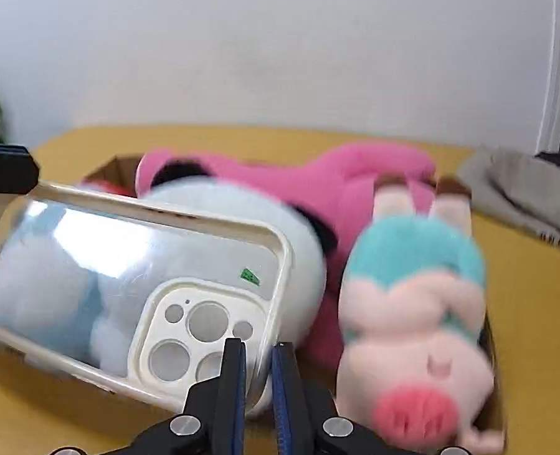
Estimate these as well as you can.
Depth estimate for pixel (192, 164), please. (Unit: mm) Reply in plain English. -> Close to 299 mm.
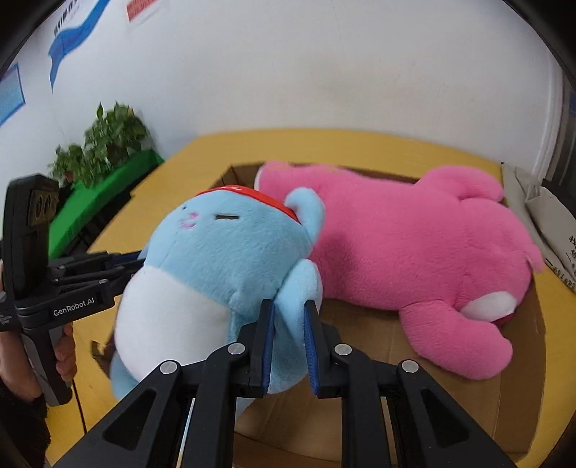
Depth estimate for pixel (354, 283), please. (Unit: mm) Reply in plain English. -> Close to 196 mm.
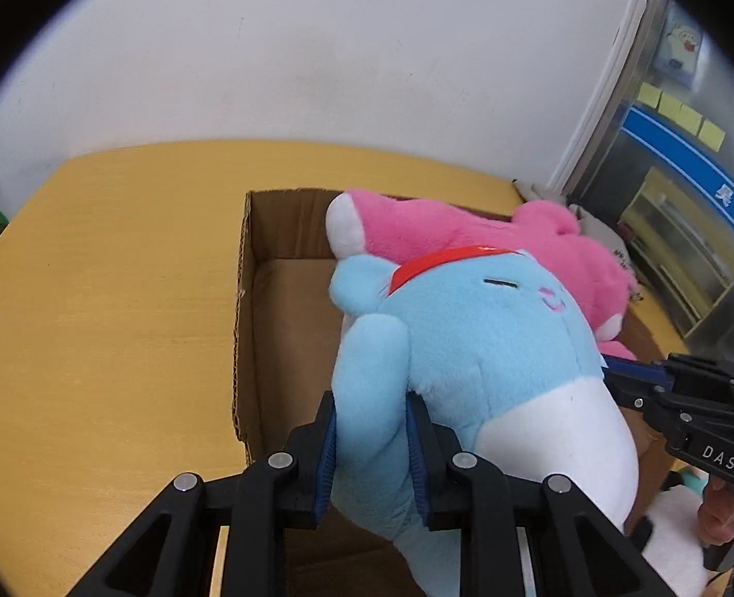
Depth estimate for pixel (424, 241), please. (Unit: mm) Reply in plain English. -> Close to 220 mm.
